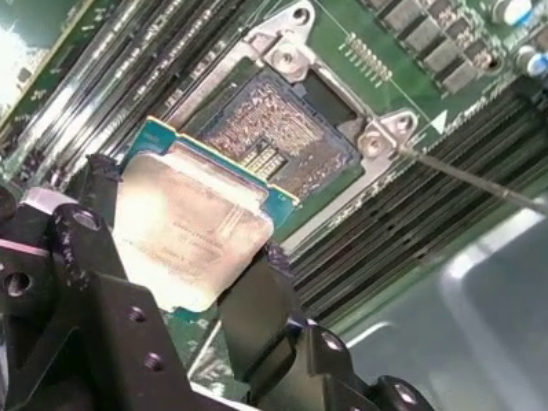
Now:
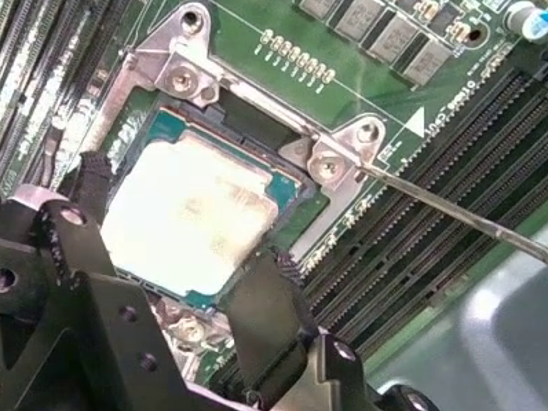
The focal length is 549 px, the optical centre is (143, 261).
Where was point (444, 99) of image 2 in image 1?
[462, 107]
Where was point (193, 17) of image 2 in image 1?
[302, 13]
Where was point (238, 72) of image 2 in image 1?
[323, 60]
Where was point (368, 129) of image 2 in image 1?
[404, 121]
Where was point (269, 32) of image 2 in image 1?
[353, 35]
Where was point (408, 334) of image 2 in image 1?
[397, 288]
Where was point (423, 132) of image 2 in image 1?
[442, 130]
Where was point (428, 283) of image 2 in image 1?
[422, 247]
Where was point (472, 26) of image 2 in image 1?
[493, 58]
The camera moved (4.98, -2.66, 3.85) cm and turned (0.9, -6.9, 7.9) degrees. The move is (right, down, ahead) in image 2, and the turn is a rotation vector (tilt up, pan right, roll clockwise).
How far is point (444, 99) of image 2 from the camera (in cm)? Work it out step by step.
Same point in image 1: (462, 107)
Lens distortion: small
With the camera's turn undone = (462, 107) rotated by (-0.9, 6.9, -7.9) degrees = (529, 54)
Disparity in x = 529 - 444 = 85 px
Pixels from centre = 529 - 143 = 386 px
Depth = (focal length * move right - pixels from centre * move ahead) / disparity = (549 * 4.98 - 386 * 3.85) / 85 = (2734.02 - 1486.1) / 85 = 1247.92 / 85 = 14.7 cm
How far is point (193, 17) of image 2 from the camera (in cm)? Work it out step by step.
Same point in image 1: (302, 13)
Lens distortion: small
With the camera's turn undone = (302, 13) rotated by (-0.9, 6.9, -7.9) degrees = (338, -11)
Disparity in x = 338 - 193 = 145 px
Pixels from centre = 338 - 143 = 195 px
Depth = (focal length * move right - pixels from centre * move ahead) / disparity = (549 * 4.98 - 195 * 3.85) / 145 = (2734.02 - 750.75) / 145 = 1983.27 / 145 = 13.7 cm
